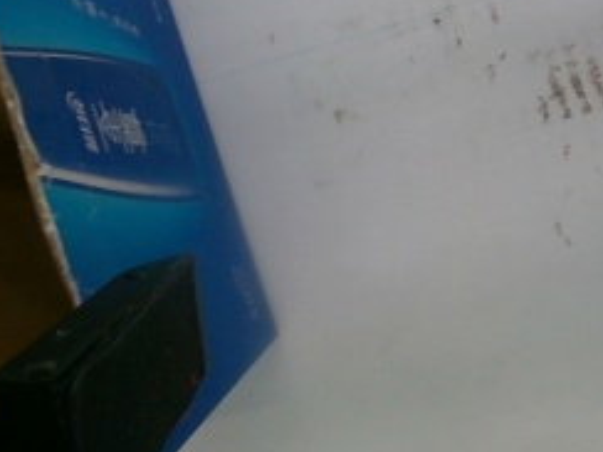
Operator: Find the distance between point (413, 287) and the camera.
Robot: 318 mm
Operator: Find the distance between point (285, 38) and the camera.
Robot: 315 mm
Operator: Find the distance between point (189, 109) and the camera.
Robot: 307 mm
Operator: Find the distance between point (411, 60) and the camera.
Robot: 302 mm
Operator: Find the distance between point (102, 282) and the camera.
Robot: 189 mm
